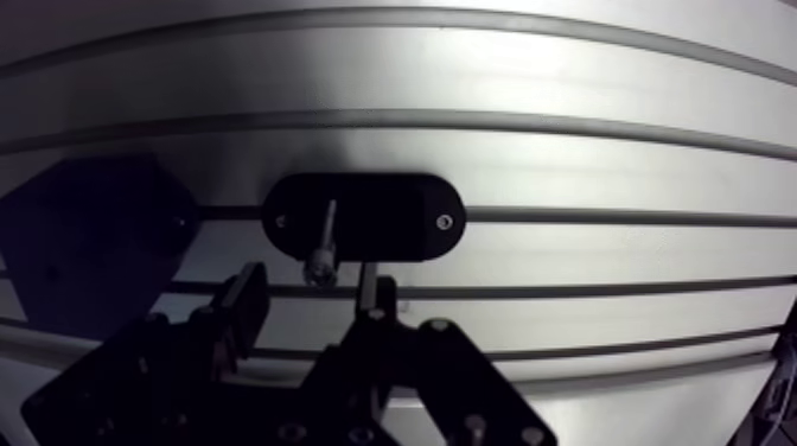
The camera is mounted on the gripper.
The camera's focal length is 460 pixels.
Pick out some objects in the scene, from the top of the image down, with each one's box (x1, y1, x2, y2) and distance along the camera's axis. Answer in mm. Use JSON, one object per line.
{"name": "black polygonal plate", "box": [0, 155, 198, 339], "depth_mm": 168}
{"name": "black oval plate", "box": [261, 173, 466, 262], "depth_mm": 226}
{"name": "metal bolt", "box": [304, 199, 337, 287], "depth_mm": 191}

